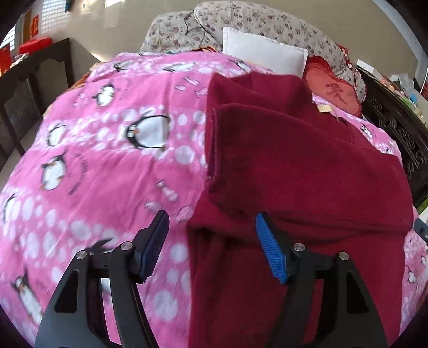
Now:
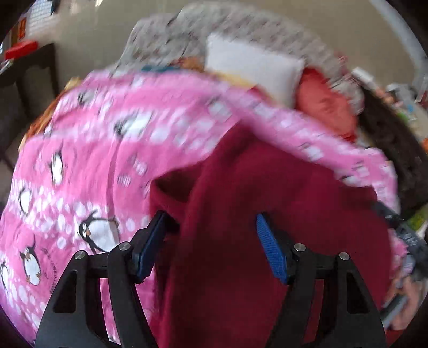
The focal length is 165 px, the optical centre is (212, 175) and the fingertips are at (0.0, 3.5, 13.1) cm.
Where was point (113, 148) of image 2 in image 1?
[167, 75]
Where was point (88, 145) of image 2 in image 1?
[141, 76]
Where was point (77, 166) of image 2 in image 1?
[132, 86]
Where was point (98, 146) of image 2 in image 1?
[151, 76]
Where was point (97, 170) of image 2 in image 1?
[154, 86]
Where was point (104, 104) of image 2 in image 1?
[146, 64]
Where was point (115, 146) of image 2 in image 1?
[168, 74]
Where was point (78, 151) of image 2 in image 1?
[131, 79]
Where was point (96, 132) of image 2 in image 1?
[146, 72]
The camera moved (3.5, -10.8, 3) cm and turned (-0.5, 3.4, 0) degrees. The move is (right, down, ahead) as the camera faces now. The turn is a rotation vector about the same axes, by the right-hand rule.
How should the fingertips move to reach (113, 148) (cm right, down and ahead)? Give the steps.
Match in image 1: (167, 75)
Lens distortion: too large to triangulate
Depth ≈ 15.2 cm
Right of the camera ≈ -10.5 cm
Down from the camera ≈ -2.9 cm
Offset = (right, down, depth) - fingertips = (-10.5, -2.9, 15.2) - (0.0, 3.5, 13.1) = (-10.5, -6.4, 2.1) cm
Between the fingers? no
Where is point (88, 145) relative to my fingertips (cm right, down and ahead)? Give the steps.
Match in image 1: (141, 76)
Lens distortion: too large to triangulate
Depth ≈ 15.2 cm
Right of the camera ≈ -14.6 cm
Down from the camera ≈ -3.5 cm
Offset = (right, down, depth) - fingertips = (-14.6, -3.5, 15.2) - (0.0, 3.5, 13.1) = (-14.6, -7.0, 2.1) cm
Between the fingers? no
